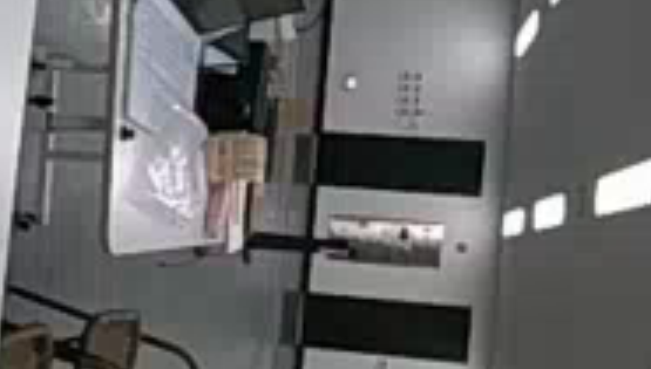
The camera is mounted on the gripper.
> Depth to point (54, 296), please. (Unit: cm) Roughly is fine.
The camera is separated from point (54, 296) by 274 centimetres.
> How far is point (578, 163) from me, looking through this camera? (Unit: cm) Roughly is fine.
Point (578, 163) is at a depth of 671 centimetres.
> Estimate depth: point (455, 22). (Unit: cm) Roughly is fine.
Measured from the camera, point (455, 22) is 971 centimetres away.
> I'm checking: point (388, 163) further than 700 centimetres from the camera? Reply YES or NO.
YES
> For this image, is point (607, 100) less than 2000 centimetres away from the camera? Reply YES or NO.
YES
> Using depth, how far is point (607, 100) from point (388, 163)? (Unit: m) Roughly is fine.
The direct distance between point (607, 100) and point (388, 163) works out to 3.97 metres.
